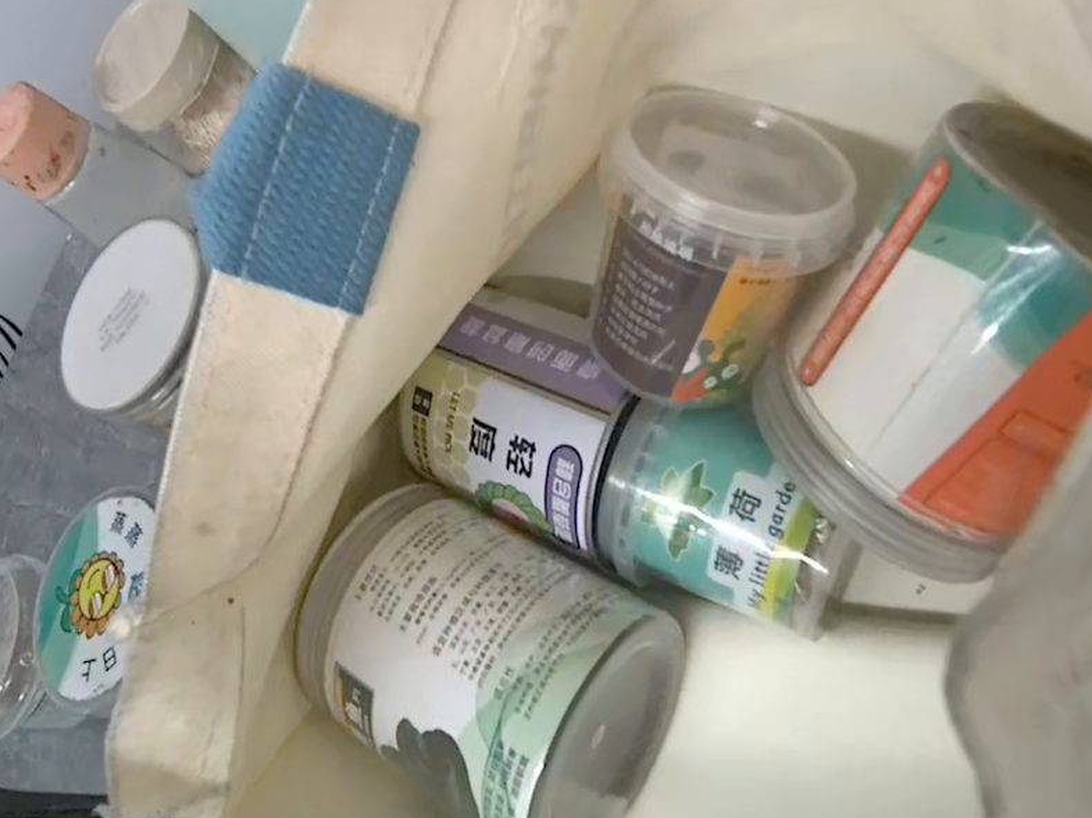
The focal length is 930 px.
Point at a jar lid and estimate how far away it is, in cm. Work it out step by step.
Position in the image: (131, 318)
Edge pixels: (97, 412), (169, 220)
Apparent size = sqrt((169 - 97)^2 + (412 - 220)^2) = 205 px
Real size ≈ 8.1 cm
Distance from the camera = focal length * real size / apparent size = 930 * 8.1 / 205 = 36.7 cm
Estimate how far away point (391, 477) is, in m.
0.332
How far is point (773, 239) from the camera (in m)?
0.248
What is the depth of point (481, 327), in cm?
31.7
